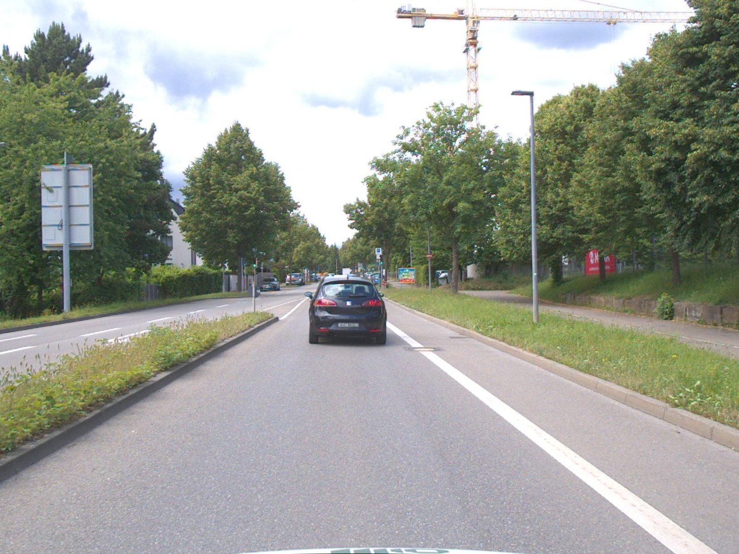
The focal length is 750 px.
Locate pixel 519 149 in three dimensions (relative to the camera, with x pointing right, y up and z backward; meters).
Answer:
(8.75, 7.07, -43.55)

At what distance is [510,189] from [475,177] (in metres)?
3.90

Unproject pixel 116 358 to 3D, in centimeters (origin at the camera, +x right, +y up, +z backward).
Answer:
(-310, -96, -906)

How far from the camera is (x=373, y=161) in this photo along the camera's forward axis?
1783 inches

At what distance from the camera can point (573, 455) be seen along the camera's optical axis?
6538mm

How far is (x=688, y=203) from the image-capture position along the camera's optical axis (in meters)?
22.3

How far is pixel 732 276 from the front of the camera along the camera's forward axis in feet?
90.3

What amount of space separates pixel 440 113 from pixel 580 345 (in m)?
30.1

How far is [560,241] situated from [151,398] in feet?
99.0

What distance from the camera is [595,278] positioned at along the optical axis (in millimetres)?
43315

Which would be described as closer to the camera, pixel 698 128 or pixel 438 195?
pixel 698 128

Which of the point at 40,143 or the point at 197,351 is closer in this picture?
the point at 197,351

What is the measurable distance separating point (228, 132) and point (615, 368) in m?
53.2

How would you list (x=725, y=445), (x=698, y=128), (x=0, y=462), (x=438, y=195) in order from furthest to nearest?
(x=438, y=195) → (x=698, y=128) → (x=725, y=445) → (x=0, y=462)

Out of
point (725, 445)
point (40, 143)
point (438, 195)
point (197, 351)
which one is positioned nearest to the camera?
point (725, 445)

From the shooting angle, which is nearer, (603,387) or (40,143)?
(603,387)

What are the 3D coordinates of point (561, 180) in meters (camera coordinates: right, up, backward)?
(9.52, 4.59, -37.29)

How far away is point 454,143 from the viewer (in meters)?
44.5

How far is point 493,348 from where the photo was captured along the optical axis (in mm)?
15996

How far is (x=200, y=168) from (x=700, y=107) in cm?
4237

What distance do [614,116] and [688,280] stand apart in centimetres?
712

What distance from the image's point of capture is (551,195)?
120ft

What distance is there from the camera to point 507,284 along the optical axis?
63.8 meters
